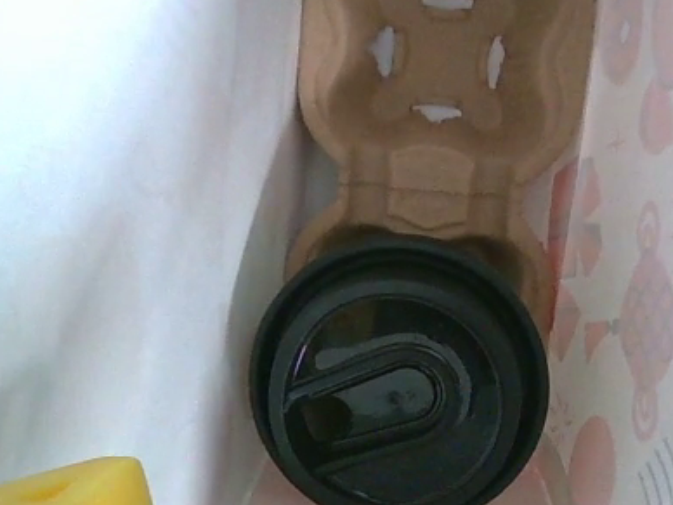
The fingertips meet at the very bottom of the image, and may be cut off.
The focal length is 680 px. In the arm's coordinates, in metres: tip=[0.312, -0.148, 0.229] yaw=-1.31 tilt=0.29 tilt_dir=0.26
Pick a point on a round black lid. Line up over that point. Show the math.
Round black lid: at (398, 361)
Where the gripper would land: (431, 308)
Offset right in the image ≈ -0.009 m
Offset up in the image ≈ -0.015 m
Image right, in the arm's axes = (cos(yaw), sin(yaw)) = (cos(-1.31), sin(-1.31)) = (0.258, -0.966)
Image up, in the arm's axes = (-sin(yaw), cos(yaw)) = (0.966, 0.258)
Move = offset right × image right + offset up × image up = -0.009 × (0.258, -0.966) + (-0.015) × (0.966, 0.258) = (-0.017, 0.005) m
New position = tip + move = (0.312, -0.148) + (-0.017, 0.005) = (0.295, -0.143) m
Distance to move = √((-0.017)² + 0.005²) = 0.018 m
Already lined up (within 0.02 m)? 0.018 < 0.02, so yes
